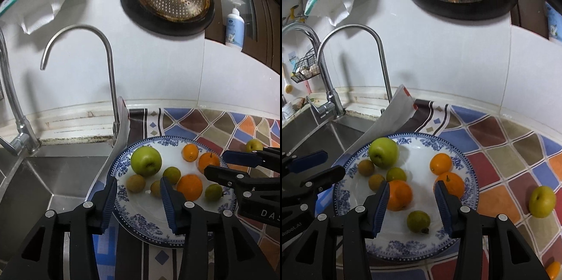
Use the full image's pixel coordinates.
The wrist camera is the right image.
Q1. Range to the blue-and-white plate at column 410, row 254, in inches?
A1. Around 4.5 in.

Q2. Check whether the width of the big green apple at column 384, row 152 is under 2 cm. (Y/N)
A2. N.

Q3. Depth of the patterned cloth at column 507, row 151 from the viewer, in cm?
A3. Around 22.0 cm.

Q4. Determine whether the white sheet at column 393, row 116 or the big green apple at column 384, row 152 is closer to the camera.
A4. The big green apple.

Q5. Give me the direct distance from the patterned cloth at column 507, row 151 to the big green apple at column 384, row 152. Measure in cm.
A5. Around 23.7 cm.

